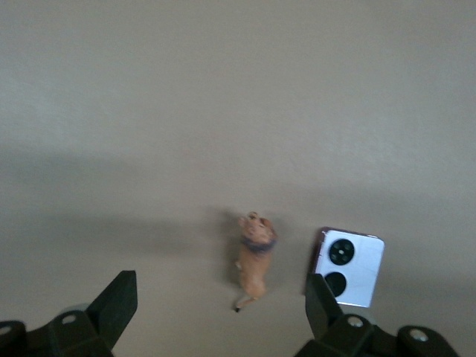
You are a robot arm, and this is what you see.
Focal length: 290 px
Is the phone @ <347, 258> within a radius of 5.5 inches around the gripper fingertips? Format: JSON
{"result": false}

